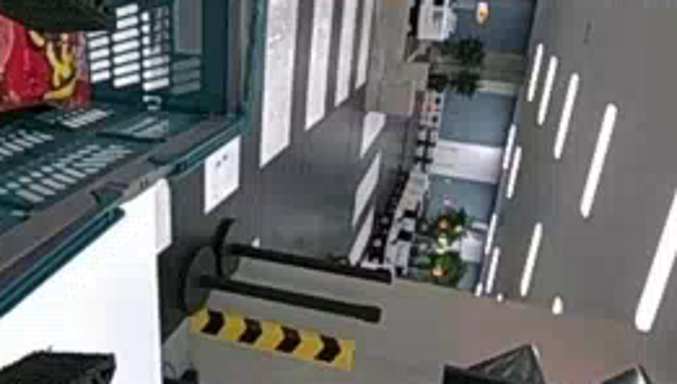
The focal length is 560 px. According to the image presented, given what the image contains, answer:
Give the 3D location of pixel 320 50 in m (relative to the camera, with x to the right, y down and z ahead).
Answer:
(-0.138, -1.058, 4.205)

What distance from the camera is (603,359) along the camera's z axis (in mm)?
2687

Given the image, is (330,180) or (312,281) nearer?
(312,281)

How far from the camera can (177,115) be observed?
0.450 meters

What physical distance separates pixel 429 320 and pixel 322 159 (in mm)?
2407

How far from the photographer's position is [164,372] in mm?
2495

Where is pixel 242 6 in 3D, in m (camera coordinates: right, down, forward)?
(-0.074, -0.143, 0.430)

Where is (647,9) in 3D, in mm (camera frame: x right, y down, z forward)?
(2958, -1758, 5433)

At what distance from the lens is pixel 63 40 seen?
0.374 metres

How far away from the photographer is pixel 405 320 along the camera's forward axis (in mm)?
2834

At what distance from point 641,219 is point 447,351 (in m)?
2.860

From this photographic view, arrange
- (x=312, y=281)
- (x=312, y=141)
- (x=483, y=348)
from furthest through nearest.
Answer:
(x=312, y=141) → (x=312, y=281) → (x=483, y=348)

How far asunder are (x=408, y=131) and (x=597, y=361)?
1078.4cm

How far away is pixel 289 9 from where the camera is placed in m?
3.369

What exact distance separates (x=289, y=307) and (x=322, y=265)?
0.278 meters

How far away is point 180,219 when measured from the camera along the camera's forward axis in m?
2.422

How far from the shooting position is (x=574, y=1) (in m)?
9.085

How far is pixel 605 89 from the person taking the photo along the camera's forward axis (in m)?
6.470

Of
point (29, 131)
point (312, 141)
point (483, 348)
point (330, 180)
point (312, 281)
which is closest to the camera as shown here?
point (29, 131)

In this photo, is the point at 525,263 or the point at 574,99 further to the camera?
the point at 525,263

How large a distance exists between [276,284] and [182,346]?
65.3 cm

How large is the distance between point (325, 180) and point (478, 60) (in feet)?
31.296

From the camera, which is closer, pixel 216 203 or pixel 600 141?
pixel 216 203
